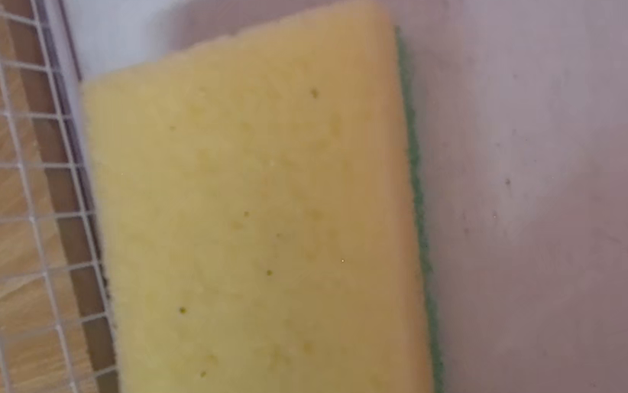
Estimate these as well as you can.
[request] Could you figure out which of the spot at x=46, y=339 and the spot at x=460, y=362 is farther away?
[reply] The spot at x=46, y=339 sits farther back.
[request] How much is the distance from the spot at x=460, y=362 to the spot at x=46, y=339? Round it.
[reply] About 0.11 m.
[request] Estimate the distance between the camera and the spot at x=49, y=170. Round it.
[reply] The spot at x=49, y=170 sits about 0.14 m away.
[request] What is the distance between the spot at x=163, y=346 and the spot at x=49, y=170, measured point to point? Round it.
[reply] 0.06 m
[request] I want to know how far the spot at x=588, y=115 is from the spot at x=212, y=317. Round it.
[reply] ~0.08 m
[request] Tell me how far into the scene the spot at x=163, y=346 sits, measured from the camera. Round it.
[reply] Roughly 0.11 m.
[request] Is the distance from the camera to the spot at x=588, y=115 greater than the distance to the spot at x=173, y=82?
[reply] no
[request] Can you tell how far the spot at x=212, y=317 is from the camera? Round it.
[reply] That's 0.11 m.
